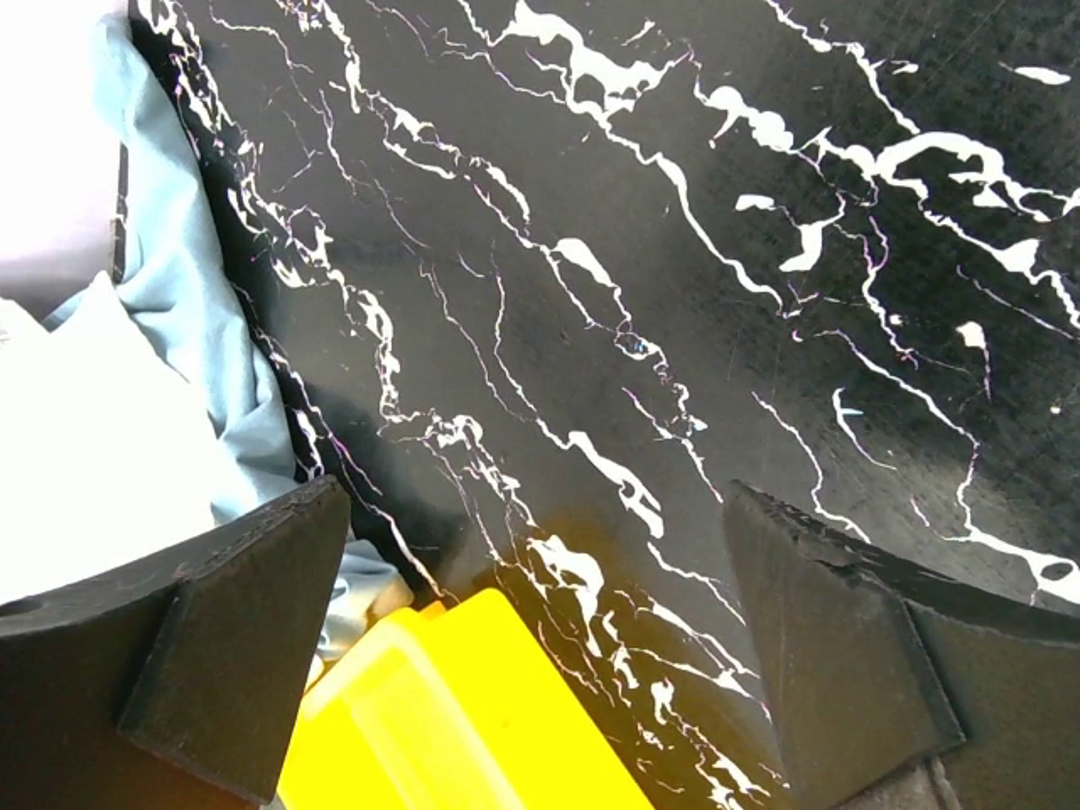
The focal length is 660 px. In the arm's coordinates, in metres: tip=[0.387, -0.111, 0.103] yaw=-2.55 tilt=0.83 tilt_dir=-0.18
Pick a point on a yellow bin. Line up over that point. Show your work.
Yellow bin: at (448, 712)
Going straight down, the gripper lands at: (710, 400)
Offset right in the picture ≈ -0.069 m
Offset up in the picture ≈ -0.128 m
Picture right, in the arm's axes = (cos(yaw), sin(yaw)) = (cos(-2.55), sin(-2.55)) = (-0.830, -0.558)
Picture up, in the arm's axes = (-sin(yaw), cos(yaw)) = (0.558, -0.830)
Move = offset right * picture right + offset up * picture up = -0.069 * (-0.830, -0.558) + (-0.128) * (0.558, -0.830) = (-0.014, 0.145) m
Goal = tip + move = (0.387, -0.111) + (-0.014, 0.145) = (0.373, 0.034) m
Length of the move = sqrt((-0.014)^2 + 0.145^2) = 0.146 m
Already lined up (within 0.02 m)? 0.146 >= 0.02, so no
